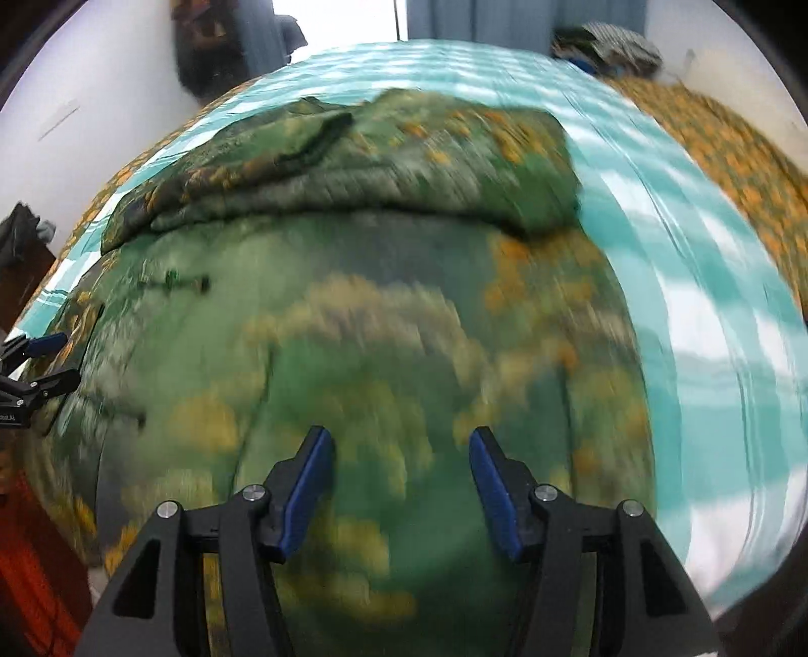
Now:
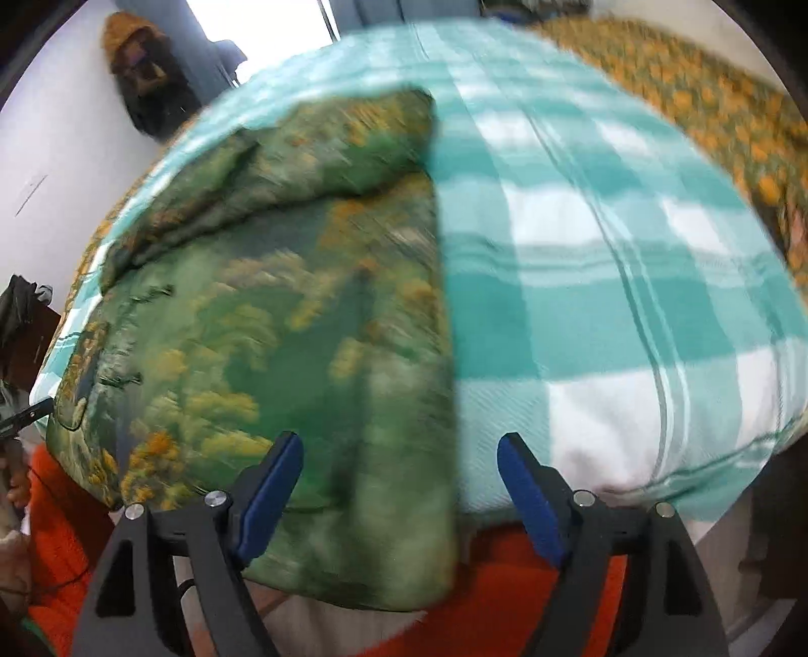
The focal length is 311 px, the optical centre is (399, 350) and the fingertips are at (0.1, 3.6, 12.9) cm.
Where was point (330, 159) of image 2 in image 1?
[482, 168]
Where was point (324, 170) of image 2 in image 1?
[480, 180]
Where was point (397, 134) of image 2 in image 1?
[559, 166]
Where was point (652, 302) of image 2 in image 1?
[755, 429]
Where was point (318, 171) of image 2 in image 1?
[470, 178]
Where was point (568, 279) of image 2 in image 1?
[707, 399]
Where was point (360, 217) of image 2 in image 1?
[528, 268]
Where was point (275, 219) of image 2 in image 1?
[397, 227]
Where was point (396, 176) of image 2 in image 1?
[561, 224]
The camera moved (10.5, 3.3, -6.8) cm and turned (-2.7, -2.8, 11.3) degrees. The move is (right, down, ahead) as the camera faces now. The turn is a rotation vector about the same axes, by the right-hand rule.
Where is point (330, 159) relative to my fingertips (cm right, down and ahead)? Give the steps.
Match in image 1: (482, 168)
Lens distortion: too large to triangulate
Depth ~ 25.3 cm
Right of the camera ~ -6.6 cm
Down from the camera ~ -18.3 cm
Offset = (right, down, depth) - fingertips = (-6.6, -18.3, 25.3) - (0.1, 3.6, 12.9) = (-6.7, -21.9, 12.4) cm
Would closing now pinch that exact spot? no
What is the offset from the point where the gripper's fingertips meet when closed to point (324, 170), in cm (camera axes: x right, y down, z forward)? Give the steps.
Match in image 1: (480, 180)
Lens distortion: too large to triangulate
Depth ~ 24.8 cm
Right of the camera ~ -6.9 cm
Down from the camera ~ -16.7 cm
Offset = (right, down, depth) - fingertips = (-6.9, -16.7, 24.8) - (0.1, 3.6, 12.9) = (-7.0, -20.3, 11.9) cm
Would closing now pinch that exact spot? no
